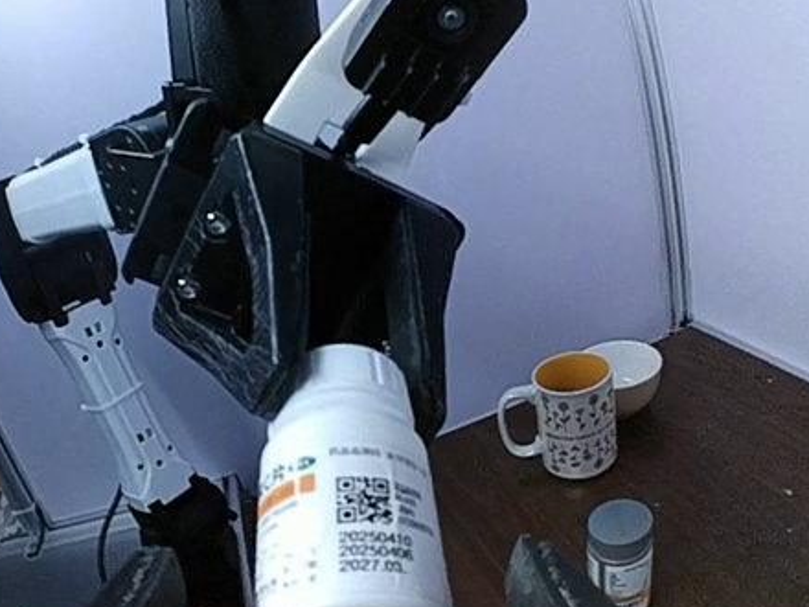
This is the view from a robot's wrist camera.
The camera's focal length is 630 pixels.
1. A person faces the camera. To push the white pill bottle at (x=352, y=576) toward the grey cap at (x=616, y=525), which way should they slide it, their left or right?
left
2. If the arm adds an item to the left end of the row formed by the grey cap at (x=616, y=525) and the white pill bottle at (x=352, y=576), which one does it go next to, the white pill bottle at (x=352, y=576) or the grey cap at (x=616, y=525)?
the white pill bottle
